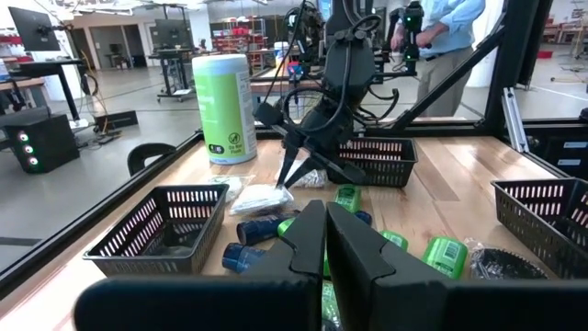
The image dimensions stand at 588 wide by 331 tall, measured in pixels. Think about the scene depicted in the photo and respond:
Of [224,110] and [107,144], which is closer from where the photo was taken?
[224,110]

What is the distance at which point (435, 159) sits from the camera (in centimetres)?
60.0

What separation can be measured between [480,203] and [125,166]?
3.38 metres

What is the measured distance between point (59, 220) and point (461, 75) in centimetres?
268.5

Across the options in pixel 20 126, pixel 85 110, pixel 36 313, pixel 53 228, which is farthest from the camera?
pixel 85 110

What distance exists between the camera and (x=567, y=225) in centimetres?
37.2

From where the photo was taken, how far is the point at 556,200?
0.38m

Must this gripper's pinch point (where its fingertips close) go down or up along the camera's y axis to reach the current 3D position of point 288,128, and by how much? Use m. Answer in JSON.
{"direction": "up", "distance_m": 0.078}

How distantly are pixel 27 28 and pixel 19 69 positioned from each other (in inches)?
17.85

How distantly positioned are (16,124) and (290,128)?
3719 millimetres

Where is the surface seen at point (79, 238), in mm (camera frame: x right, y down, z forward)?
(-304, 99, 414)

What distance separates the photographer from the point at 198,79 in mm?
574

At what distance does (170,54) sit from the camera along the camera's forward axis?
4358 millimetres

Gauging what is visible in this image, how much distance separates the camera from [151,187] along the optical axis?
1.821 ft

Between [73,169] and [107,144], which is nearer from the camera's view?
[73,169]

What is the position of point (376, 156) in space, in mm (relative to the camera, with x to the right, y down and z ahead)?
(156, -23, 578)

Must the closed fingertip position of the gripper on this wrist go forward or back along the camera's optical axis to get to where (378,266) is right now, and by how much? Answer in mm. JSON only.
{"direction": "back", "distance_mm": 48}

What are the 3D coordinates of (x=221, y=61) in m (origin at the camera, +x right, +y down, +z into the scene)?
(-0.138, -0.200, 0.553)

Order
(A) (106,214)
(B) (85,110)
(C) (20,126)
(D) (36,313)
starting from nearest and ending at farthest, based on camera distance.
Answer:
(D) (36,313) → (A) (106,214) → (C) (20,126) → (B) (85,110)

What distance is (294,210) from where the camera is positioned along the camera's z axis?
452mm

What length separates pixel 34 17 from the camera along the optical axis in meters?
3.24

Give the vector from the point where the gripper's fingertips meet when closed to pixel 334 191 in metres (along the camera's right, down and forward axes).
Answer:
(0.055, 0.020, 0.389)

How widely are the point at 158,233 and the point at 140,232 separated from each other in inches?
1.22

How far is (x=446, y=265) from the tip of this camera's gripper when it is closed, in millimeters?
245

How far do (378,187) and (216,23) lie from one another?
4.46m

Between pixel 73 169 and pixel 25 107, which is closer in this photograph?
pixel 73 169

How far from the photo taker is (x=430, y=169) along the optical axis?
21.89 inches
